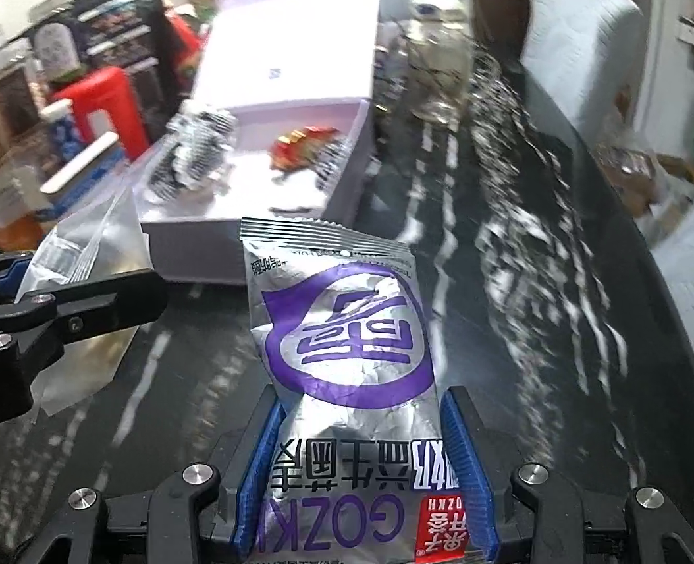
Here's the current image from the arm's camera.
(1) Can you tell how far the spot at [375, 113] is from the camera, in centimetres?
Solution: 44.5cm
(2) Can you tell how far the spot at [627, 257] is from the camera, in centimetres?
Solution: 27.1cm
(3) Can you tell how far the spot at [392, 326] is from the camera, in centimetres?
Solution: 11.0cm
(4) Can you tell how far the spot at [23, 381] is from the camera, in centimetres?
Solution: 7.6cm
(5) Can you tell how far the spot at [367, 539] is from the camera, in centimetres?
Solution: 7.9cm
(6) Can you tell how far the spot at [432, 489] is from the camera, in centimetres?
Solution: 8.4cm
